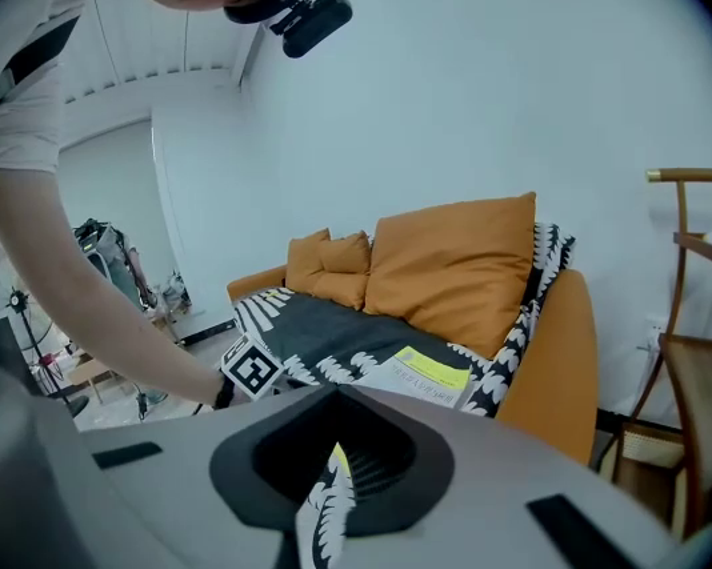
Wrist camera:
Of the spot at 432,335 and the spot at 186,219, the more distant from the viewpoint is the spot at 186,219.
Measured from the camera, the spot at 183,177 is 156 cm away.
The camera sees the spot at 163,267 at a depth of 157 cm.
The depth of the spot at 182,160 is 151 cm.
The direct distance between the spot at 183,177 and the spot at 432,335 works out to 263 cm.
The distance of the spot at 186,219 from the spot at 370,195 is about 201 cm.
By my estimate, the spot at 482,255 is 44 cm from the camera.
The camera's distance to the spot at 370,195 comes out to 96 cm.
